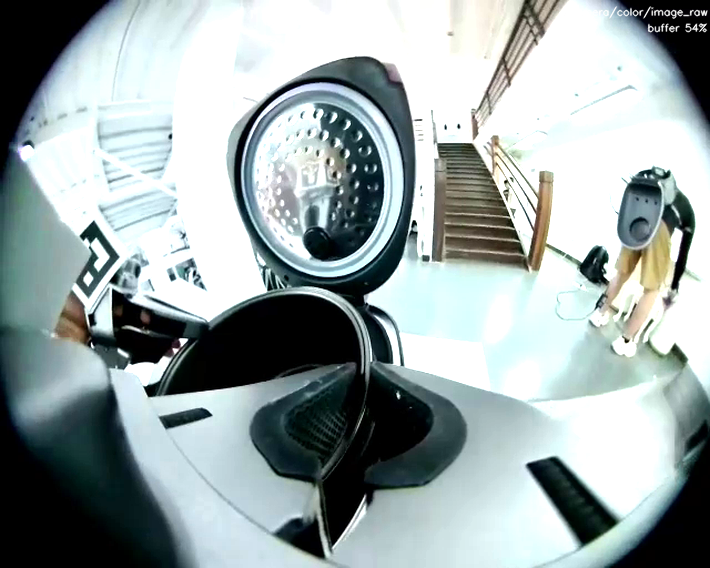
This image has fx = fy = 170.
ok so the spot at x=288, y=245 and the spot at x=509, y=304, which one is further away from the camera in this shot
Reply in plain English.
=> I think the spot at x=509, y=304.
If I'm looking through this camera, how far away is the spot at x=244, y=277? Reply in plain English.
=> About 79 cm.
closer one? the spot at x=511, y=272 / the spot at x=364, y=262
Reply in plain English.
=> The spot at x=364, y=262 is closest.
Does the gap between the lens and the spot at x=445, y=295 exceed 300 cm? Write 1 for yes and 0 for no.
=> 0
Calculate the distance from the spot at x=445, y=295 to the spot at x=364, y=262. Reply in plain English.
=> Around 171 cm.
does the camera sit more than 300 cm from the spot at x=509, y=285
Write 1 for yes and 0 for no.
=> 0
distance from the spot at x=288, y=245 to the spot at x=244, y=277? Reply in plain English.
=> Roughly 76 cm in a straight line.
